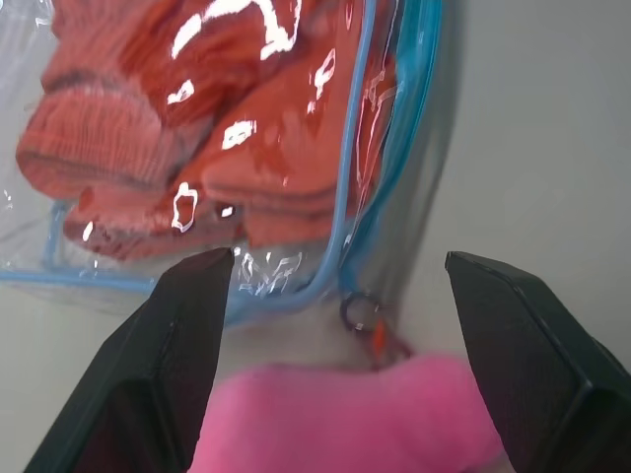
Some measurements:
> Compare the depth of pixel x=53, y=99 and pixel x=524, y=343; which is closer to the camera?
Pixel x=524, y=343
> Say the depth of pixel x=466, y=120.
12.7 cm
> camera to pixel x=196, y=143 distance pls
15.2 cm
> How far off is pixel x=53, y=99 from pixel x=524, y=343?
18.9 cm
> From where the camera stands, is pixel x=343, y=314 or pixel x=51, y=186 closer?
Pixel x=343, y=314
